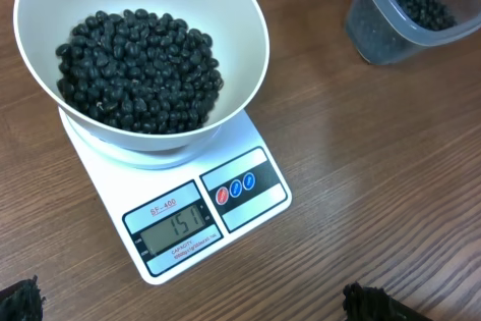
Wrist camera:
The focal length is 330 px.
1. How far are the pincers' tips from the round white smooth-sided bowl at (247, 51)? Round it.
0.21 metres
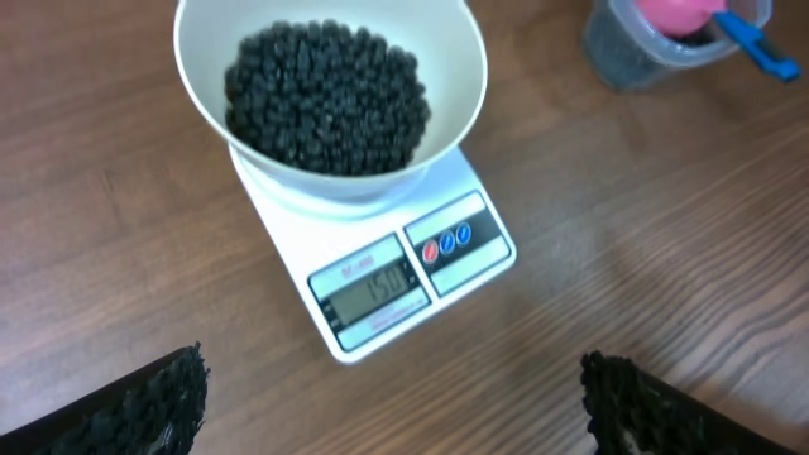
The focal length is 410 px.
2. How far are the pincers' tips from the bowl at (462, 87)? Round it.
0.20 metres
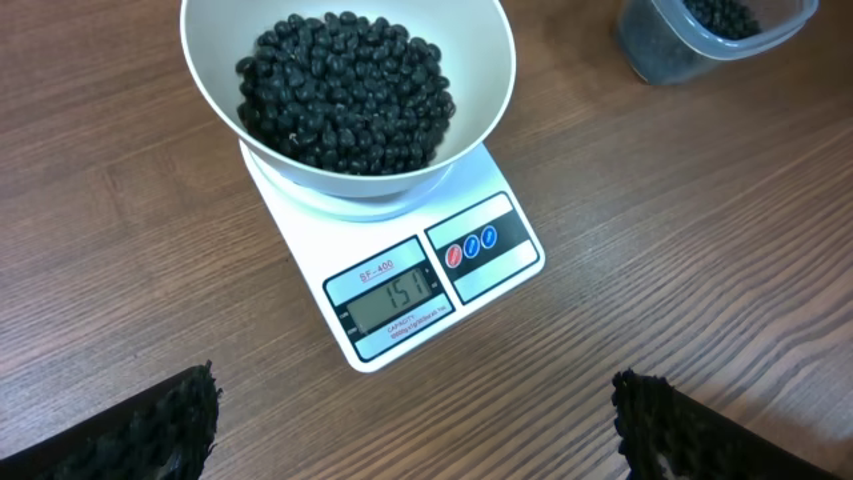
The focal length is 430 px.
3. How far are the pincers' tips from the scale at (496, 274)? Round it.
0.20 metres
